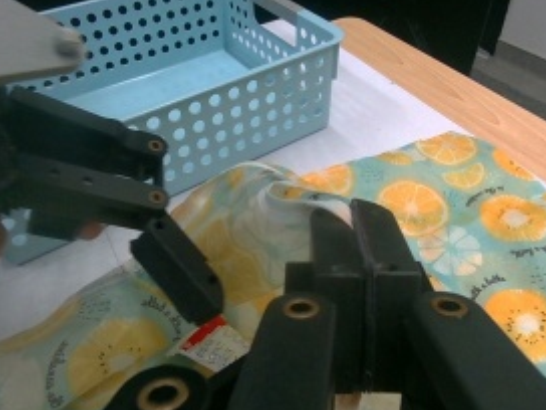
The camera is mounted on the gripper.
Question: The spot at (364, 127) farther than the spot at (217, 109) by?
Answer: 77 mm

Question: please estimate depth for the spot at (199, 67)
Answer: 479 mm

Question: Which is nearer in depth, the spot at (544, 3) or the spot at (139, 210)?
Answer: The spot at (139, 210)

